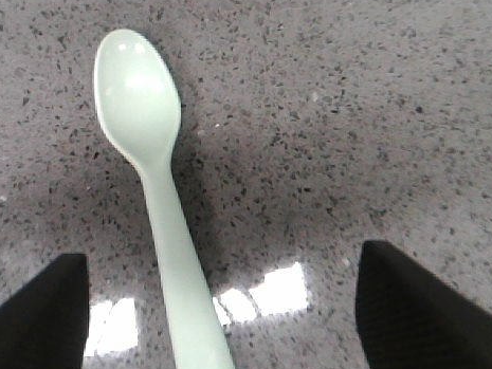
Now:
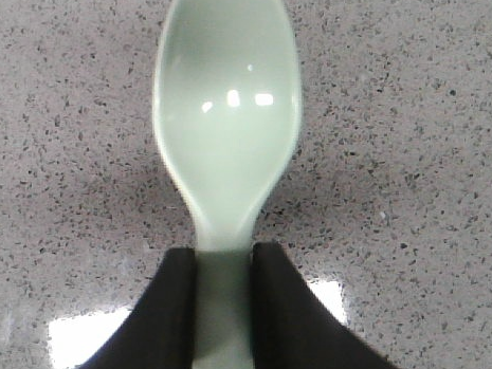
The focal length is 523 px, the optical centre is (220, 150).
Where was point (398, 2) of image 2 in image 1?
[351, 4]
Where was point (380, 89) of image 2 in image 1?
[334, 109]
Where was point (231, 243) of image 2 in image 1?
moved
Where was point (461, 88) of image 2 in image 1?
[428, 103]
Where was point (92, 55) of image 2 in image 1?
out of view
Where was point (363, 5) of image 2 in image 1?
[310, 9]
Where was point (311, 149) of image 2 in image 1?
[257, 187]
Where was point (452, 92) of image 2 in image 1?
[418, 109]
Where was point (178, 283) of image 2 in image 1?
on the gripper
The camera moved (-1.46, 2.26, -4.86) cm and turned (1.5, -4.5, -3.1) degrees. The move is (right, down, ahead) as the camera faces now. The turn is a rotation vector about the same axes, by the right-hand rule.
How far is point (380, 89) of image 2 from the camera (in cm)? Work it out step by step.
Same point in image 1: (334, 109)
Lens distortion: small
With the camera's turn undone = (334, 109) rotated by (-1.5, 4.5, 3.1) degrees = (379, 130)
Disparity in y = 130 - 89 = 41 px
Pixels from centre = 130 - 150 = -20 px
Depth = (focal length * move down - pixels from centre * move ahead) / disparity = (523 * 2.26 - (-20) * (-4.86)) / 41 = (1181.98 - 97.2) / 41 = 1084.78 / 41 = 26.5 cm
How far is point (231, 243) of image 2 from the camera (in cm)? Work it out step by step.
Same point in image 1: it moved, so can't triangulate
Depth: about 11.6 cm
